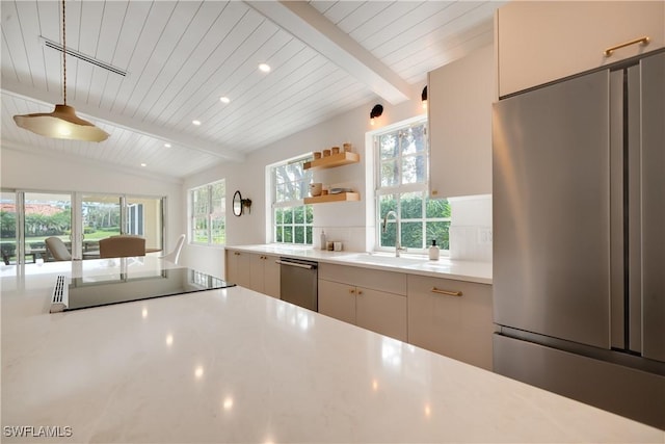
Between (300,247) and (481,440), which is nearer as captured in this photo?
(481,440)

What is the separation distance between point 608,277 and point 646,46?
2.82 ft

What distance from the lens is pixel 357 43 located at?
2.12 meters

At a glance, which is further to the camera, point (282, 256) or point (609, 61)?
point (282, 256)

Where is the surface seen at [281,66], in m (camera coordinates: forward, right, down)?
(2.47, -0.43, -1.31)

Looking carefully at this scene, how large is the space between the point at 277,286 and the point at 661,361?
8.60ft

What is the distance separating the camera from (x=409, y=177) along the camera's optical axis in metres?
2.77

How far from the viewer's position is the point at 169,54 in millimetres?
2459

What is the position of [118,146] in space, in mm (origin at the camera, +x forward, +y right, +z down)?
(5328, -3890, -1382)

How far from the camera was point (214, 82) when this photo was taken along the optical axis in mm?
2828

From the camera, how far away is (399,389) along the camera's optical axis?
18.7 inches

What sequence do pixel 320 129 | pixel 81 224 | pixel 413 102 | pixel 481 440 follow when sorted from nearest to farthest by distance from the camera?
pixel 481 440, pixel 413 102, pixel 320 129, pixel 81 224

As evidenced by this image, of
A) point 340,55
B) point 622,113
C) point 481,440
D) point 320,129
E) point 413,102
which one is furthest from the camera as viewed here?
point 320,129

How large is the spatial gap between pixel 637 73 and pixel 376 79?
1601 millimetres

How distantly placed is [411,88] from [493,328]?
2.04 m

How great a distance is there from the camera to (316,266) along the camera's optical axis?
2.55 metres

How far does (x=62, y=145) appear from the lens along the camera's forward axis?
215 inches

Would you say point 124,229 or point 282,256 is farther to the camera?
point 124,229

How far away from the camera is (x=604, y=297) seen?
111 centimetres

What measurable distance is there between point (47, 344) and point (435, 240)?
231 cm

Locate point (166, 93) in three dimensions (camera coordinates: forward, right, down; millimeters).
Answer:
(3172, -1797, -1397)

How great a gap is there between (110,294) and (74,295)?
13 centimetres

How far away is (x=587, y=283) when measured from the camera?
115cm
